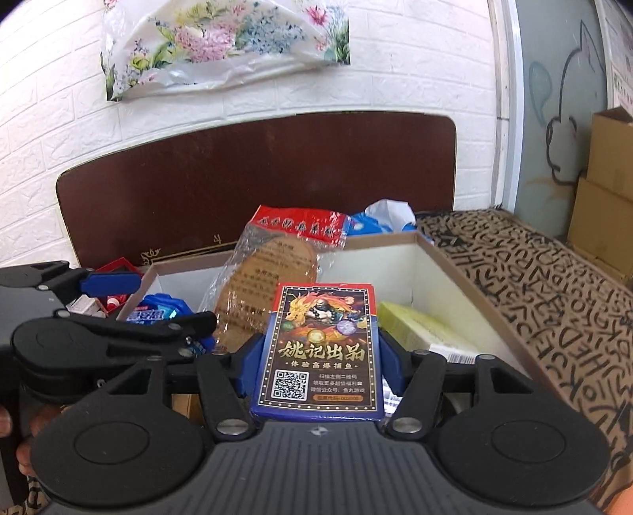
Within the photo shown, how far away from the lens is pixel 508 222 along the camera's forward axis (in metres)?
0.573

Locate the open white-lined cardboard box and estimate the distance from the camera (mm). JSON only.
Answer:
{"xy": [419, 254], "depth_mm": 306}

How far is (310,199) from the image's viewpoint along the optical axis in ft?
1.787

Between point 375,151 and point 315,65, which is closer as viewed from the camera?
point 315,65

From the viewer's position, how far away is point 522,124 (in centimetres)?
58.9

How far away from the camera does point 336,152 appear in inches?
20.19

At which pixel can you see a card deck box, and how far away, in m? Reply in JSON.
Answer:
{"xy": [321, 351], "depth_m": 0.110}

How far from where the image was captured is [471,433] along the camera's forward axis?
50 millimetres

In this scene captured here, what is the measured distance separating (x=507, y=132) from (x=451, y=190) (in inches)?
10.92

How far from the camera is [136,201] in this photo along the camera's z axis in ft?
1.477

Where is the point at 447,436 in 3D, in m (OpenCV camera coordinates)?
(0.026, 0.034, 0.050)

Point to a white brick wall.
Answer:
[59,139]

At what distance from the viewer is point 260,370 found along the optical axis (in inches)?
4.12

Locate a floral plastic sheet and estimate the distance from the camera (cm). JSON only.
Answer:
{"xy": [222, 44], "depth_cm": 35.2}

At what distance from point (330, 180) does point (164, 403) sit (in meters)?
0.520

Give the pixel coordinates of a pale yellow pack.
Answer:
(412, 323)

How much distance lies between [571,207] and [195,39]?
1.324 metres

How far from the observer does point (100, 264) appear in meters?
0.474

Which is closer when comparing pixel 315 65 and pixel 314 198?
pixel 315 65

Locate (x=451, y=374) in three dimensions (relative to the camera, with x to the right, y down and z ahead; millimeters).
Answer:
(40, 31, 81)

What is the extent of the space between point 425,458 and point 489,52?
0.859 m
